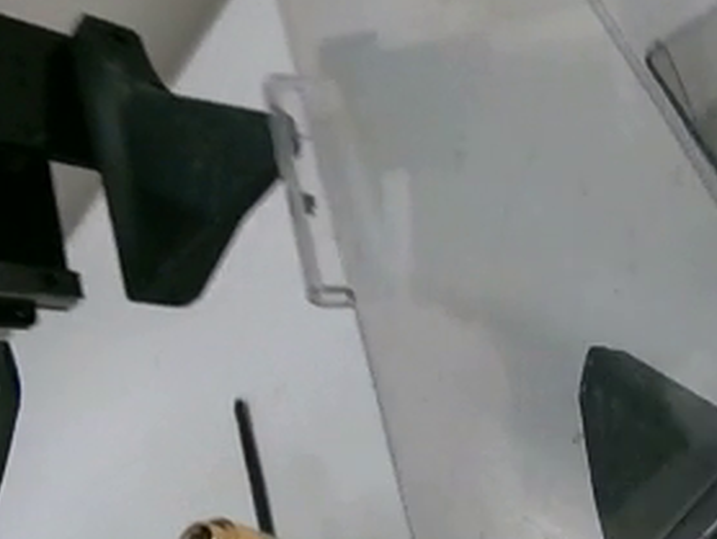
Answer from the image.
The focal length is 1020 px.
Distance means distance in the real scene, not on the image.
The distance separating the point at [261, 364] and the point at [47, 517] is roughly 19.5 centimetres.
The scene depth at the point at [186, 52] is 91.8 centimetres.
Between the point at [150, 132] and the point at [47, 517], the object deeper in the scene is the point at [47, 517].
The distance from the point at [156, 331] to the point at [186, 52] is 31.1 centimetres.
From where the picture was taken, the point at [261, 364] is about 64.9 centimetres away.
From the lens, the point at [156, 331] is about 72.3 centimetres away.
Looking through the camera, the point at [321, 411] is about 60.5 centimetres away.
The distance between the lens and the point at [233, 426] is 64.0 centimetres.
